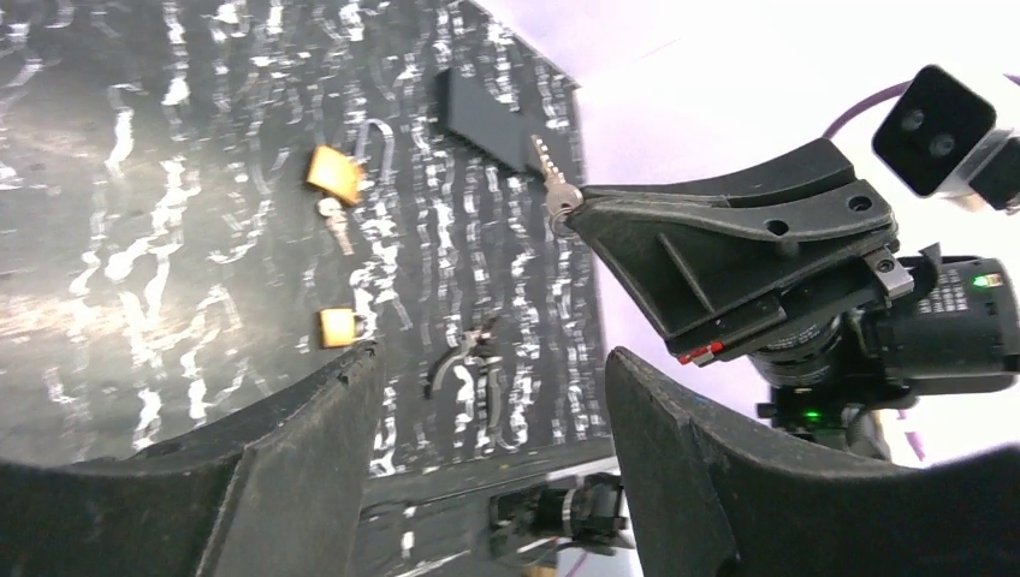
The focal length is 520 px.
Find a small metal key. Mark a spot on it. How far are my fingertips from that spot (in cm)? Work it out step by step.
Where the fingertips would meet: pixel (492, 355), depth ≈ 14.9 cm
Small metal key: pixel (331, 210), depth ≈ 54.2 cm
Forward = object depth - fingertip depth = 54.2 - 14.9 = 39.3 cm
Right of the fingertips ≈ -17.4 cm
Down from the fingertips ≈ -10.4 cm
Straight-line distance = √(forward² + right² + down²) = √(39.3² + (-17.4)² + (-10.4)²) = 44.2 cm
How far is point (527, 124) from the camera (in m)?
0.875
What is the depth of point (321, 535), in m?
0.098
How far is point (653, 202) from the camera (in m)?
0.202
